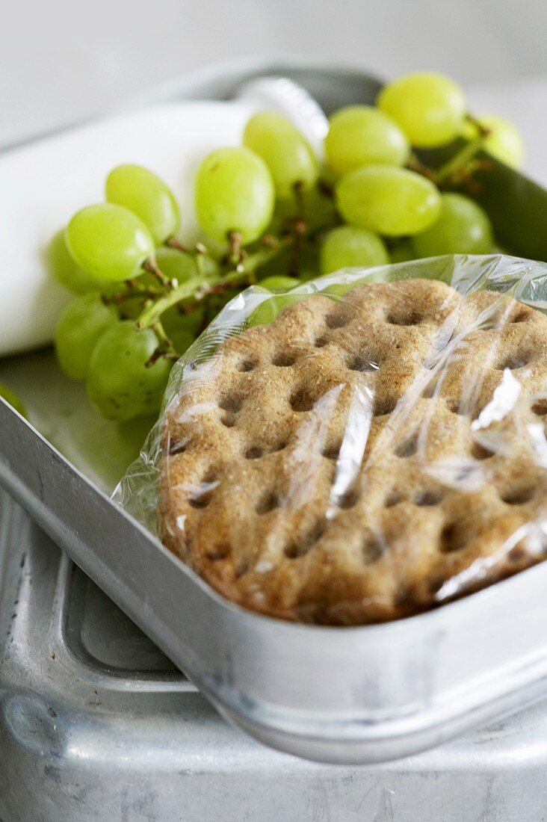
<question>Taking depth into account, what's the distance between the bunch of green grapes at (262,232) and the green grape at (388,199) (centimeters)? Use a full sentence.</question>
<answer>Measured in 3D, the distance from the bunch of green grapes at (262,232) to the green grape at (388,199) is 3.2 centimeters.</answer>
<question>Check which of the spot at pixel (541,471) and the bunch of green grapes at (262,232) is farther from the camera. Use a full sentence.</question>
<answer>Of the spot at pixel (541,471) and the bunch of green grapes at (262,232), the one farther from the camera is the bunch of green grapes at (262,232).</answer>
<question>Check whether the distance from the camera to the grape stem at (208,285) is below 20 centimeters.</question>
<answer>No.</answer>
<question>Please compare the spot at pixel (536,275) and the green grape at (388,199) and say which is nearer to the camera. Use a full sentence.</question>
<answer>From the camera's viewpoint, the closer of the spot at pixel (536,275) and the green grape at (388,199) is the spot at pixel (536,275).</answer>
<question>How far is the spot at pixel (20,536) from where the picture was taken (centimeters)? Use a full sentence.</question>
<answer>Relative to the camera, the spot at pixel (20,536) sits at a depth of 31.3 centimeters.</answer>
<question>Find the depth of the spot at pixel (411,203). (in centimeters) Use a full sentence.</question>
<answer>Relative to the camera, the spot at pixel (411,203) sits at a depth of 34.3 centimeters.</answer>
